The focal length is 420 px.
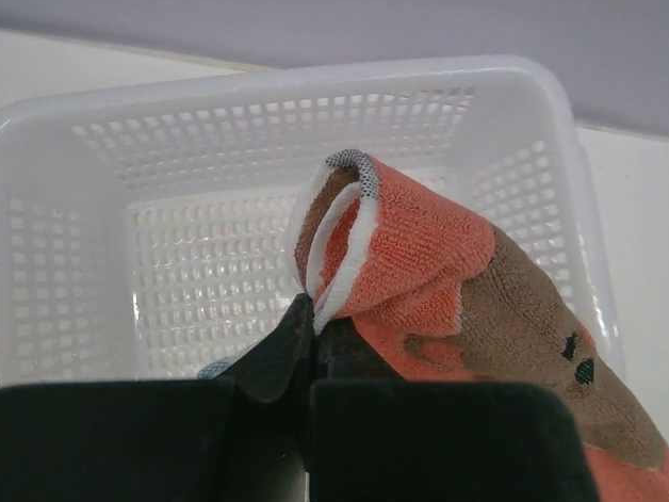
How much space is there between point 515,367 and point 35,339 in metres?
0.261

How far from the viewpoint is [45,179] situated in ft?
0.838

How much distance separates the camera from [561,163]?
9.66 inches

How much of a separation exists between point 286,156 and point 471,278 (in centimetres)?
19.0

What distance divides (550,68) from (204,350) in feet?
1.063

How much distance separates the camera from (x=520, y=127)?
266 millimetres

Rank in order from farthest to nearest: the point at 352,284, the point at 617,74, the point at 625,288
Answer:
the point at 625,288
the point at 617,74
the point at 352,284

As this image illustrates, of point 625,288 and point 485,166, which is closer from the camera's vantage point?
point 485,166

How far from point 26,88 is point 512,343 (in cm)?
38.5

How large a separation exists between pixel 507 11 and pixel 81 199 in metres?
0.296

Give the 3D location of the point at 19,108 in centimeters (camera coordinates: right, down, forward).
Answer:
(-17.0, -7.7, 22.6)

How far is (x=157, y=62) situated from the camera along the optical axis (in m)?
0.331

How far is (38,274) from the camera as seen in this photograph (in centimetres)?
25.0

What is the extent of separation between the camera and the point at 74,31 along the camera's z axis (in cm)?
31.8

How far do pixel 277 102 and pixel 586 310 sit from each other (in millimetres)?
219

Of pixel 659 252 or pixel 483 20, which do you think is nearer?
pixel 483 20

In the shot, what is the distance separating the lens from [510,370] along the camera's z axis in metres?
0.180

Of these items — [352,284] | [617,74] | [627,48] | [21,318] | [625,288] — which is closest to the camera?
[352,284]

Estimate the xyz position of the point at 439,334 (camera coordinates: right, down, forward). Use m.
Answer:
(0.041, 0.032, 0.161)

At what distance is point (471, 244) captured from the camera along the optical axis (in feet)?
0.468

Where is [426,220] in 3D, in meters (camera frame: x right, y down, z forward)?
(0.028, -0.009, 0.128)

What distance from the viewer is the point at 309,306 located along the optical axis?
0.126 meters
